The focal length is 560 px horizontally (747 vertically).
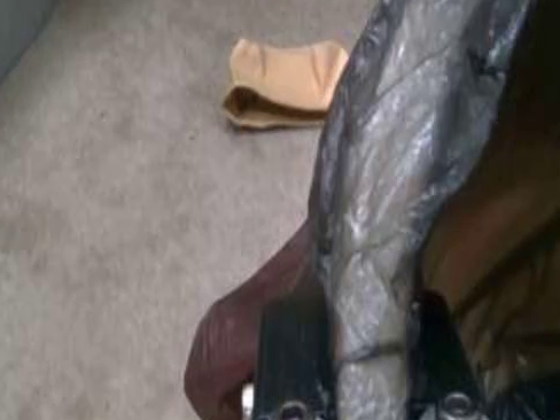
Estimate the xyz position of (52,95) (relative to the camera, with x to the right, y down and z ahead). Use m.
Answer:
(-0.302, -0.113, 0.767)

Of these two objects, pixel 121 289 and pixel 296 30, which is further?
pixel 296 30

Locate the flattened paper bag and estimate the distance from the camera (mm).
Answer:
(282, 79), 782 mm

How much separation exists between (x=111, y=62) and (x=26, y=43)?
11.8 cm

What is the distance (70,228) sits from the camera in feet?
2.03

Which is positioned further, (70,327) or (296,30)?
(296,30)

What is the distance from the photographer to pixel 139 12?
3.108 ft

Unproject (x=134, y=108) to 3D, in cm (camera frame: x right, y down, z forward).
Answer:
(-19.4, -10.1, 77.5)

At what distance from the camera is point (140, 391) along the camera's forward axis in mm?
498

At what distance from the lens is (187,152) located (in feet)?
2.38

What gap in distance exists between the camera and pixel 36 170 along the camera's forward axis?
67.4 centimetres

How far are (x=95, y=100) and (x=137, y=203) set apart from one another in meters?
0.18

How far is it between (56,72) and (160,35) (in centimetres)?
17.2

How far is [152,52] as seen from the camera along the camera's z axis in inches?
34.38

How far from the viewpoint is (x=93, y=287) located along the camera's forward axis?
1.870 ft

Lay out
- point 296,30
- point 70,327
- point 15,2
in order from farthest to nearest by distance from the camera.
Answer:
point 296,30, point 15,2, point 70,327

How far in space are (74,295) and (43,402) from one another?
99 millimetres

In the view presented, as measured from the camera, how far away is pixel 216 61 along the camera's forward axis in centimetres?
87.9
